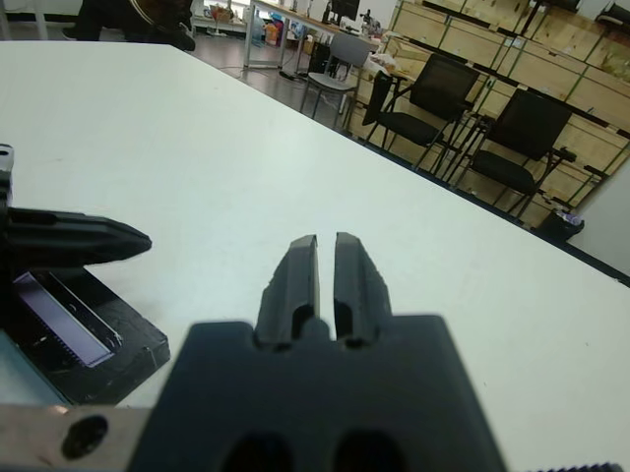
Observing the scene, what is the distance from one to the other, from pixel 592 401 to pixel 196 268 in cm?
38.4

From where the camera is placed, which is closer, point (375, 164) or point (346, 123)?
point (375, 164)

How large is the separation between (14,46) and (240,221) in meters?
0.666

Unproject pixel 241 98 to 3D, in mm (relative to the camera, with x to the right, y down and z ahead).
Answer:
(-176, -326, 617)

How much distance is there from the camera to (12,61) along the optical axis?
1.543ft

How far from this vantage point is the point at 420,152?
2311 mm

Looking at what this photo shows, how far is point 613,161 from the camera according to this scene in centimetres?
184.0

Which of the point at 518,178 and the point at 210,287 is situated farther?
the point at 518,178

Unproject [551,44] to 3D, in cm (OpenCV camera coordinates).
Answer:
(147.4, -135.4, 184.4)

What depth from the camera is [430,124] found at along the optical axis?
2196 millimetres

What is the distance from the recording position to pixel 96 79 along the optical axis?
0.502 metres

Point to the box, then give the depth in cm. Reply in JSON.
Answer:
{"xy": [89, 345], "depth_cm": 16.2}

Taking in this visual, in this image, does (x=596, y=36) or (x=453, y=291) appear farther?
(x=596, y=36)

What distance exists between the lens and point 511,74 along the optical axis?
2016 millimetres

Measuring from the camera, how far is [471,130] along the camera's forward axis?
6.574 ft

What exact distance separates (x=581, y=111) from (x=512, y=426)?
8.088ft

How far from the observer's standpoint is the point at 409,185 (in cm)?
51.8

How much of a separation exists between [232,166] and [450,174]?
85.76 inches
